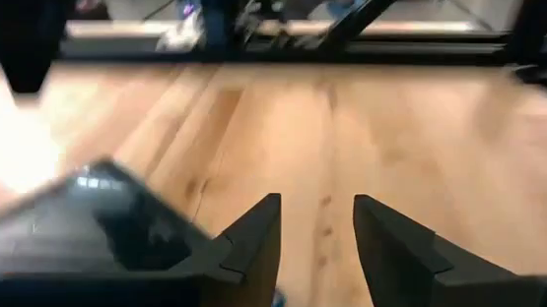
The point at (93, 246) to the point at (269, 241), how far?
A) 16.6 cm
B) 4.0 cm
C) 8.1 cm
A
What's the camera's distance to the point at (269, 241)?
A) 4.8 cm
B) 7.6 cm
B
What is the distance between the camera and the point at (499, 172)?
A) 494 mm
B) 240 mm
B
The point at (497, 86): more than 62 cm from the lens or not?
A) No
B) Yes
A
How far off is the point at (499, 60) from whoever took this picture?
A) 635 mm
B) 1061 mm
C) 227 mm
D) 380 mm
D
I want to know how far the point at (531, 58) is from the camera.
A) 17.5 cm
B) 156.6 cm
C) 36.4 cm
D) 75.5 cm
C
